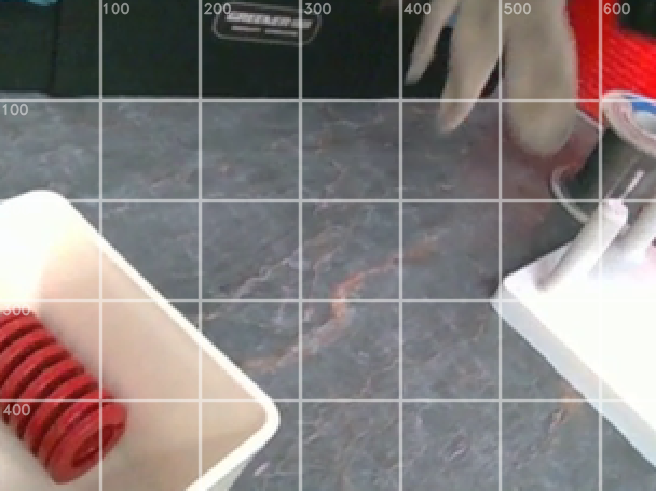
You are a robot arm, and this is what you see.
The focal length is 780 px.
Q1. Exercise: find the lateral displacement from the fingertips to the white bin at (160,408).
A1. 5.8 centimeters to the left, roughly.

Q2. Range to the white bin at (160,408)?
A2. Roughly 24.2 centimeters.

